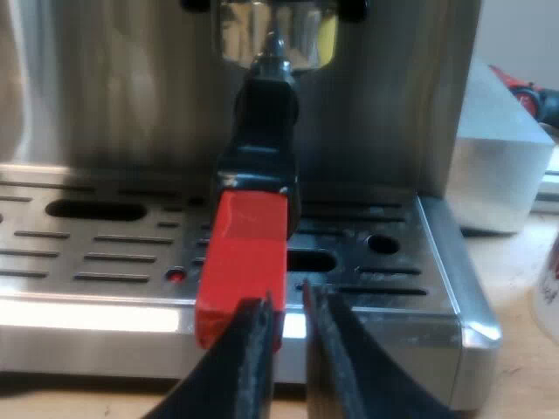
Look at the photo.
Say how far the point at <114, 119> is from the metal holder at pixel <275, 39>. Reply in plain English.
Answer:
A string stretched from the point at <114, 119> to the metal holder at pixel <275, 39> would measure 13.4 centimetres.
I want to know how far the metal holder at pixel <275, 39> is from the camera. Reply in plain English.
Answer:
The photo places the metal holder at pixel <275, 39> at a depth of 23.1 centimetres.
Measure the point at <205, 117> to the slotted drip tray at pixel <106, 250>, straight line. Reply in plain English.
Answer:
Going straight from the point at <205, 117> to the slotted drip tray at pixel <106, 250> covers 9.8 centimetres.
Camera-to-point at <142, 99> range? Reply in plain English.
Answer:
From the lens, the point at <142, 99> is about 31.5 centimetres away.
What's the camera's distance to the point at <205, 117>? Reply in plain English.
Answer:
The distance from the camera to the point at <205, 117> comes out to 32.1 centimetres.
Could you estimate how far the slotted drip tray at pixel <106, 250> is from the camera? Reply in plain English.
Answer:
Looking through the camera, the slotted drip tray at pixel <106, 250> is about 28.3 centimetres away.
How far are the espresso machine at pixel <393, 97> and the point at <323, 225> from each other? Reply in plain English.
Answer:
The distance separating the espresso machine at pixel <393, 97> and the point at <323, 225> is roughly 8.7 centimetres.
